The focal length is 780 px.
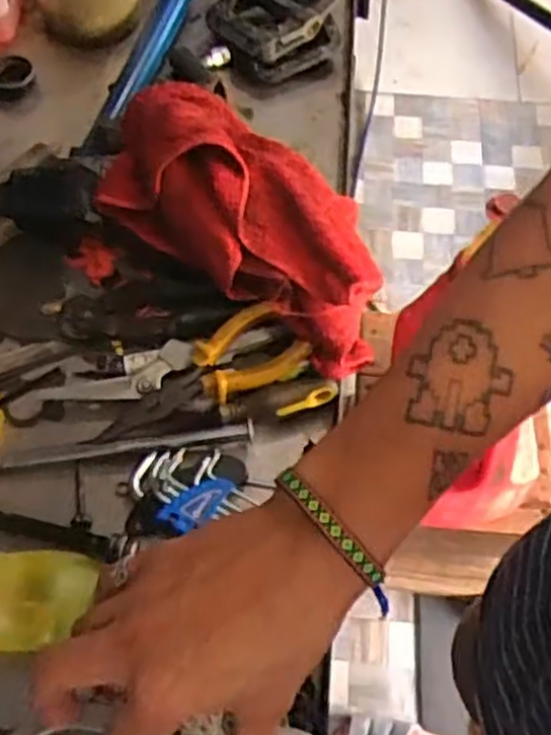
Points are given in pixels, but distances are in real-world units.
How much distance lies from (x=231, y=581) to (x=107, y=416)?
232 millimetres

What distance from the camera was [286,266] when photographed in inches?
20.07

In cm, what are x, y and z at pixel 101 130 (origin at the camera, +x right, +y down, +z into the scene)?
(-13.3, -18.2, 59.0)

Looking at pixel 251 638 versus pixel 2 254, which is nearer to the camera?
pixel 251 638

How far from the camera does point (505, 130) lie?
6.179 feet

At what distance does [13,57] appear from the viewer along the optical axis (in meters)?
0.67

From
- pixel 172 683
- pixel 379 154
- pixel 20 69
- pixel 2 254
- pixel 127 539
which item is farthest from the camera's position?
pixel 379 154

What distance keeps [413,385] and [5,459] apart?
11.65 inches

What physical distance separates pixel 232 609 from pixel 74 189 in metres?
0.34

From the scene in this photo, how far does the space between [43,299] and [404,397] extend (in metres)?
0.34

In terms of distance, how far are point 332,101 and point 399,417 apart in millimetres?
429

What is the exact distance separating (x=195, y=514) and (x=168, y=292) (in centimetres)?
17.8

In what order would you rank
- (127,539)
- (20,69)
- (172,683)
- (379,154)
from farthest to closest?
(379,154) > (20,69) > (127,539) > (172,683)

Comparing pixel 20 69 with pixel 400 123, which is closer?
pixel 20 69

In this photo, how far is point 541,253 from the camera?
0.33 metres

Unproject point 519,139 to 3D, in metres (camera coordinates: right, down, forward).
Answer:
(0.584, -0.548, 1.888)

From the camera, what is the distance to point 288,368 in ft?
1.74

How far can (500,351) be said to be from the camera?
328mm

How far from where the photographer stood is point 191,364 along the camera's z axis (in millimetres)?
526

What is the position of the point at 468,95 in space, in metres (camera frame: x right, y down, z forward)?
(0.462, -0.652, 1.877)

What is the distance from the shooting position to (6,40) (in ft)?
2.22

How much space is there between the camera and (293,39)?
672 mm

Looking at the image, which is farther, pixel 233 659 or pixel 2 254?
pixel 2 254
